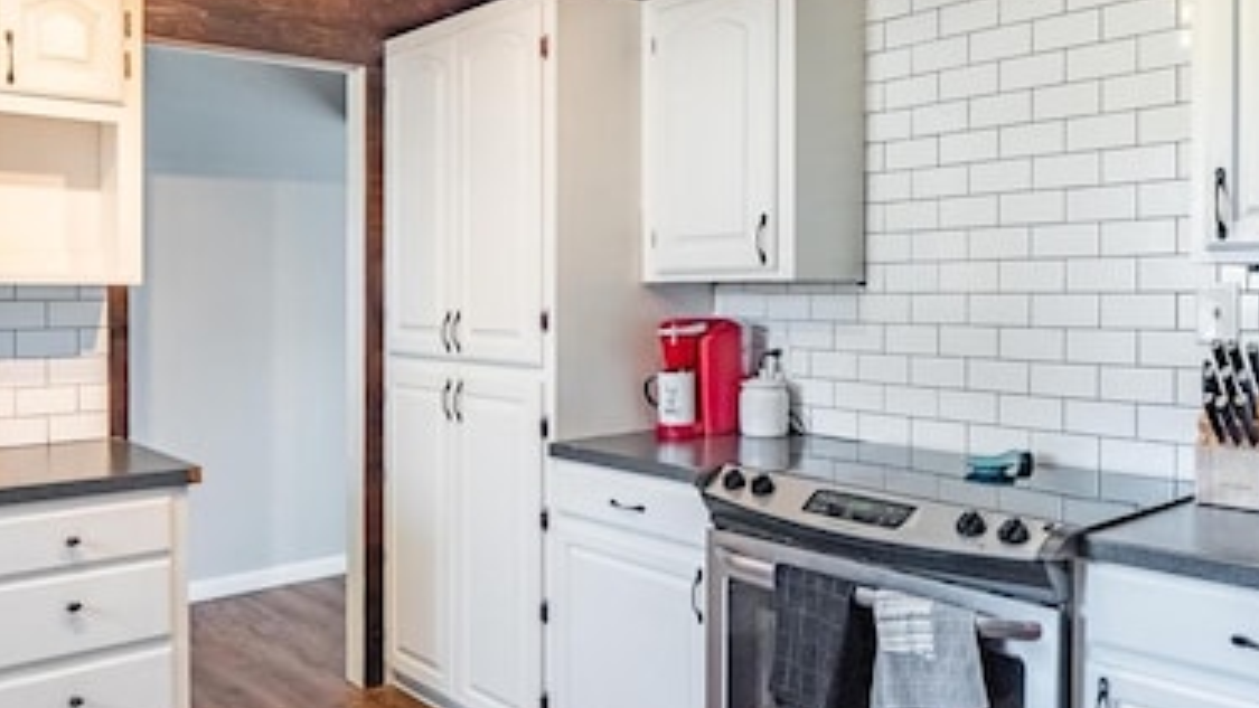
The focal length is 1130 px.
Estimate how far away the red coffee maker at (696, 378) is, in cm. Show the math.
Opposite edges: (696, 317), (696, 440)
Actual size ≈ 35.7 cm
Size in pixels = 440 - 317 = 123 px
Depth = focal length * actual size / size in pixels = 1130 * 35.7 / 123 = 328.0 cm
